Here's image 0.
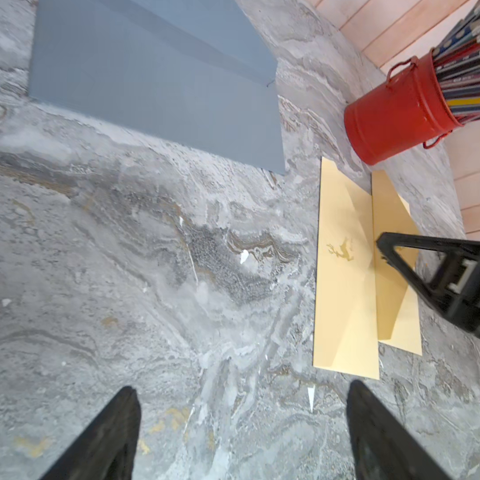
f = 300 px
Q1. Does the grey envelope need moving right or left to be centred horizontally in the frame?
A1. Right

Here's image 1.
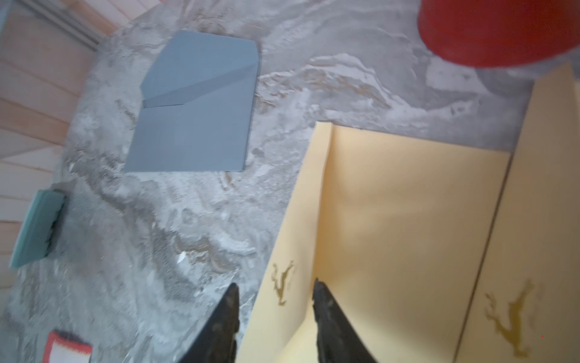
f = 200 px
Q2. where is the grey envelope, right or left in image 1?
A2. Left

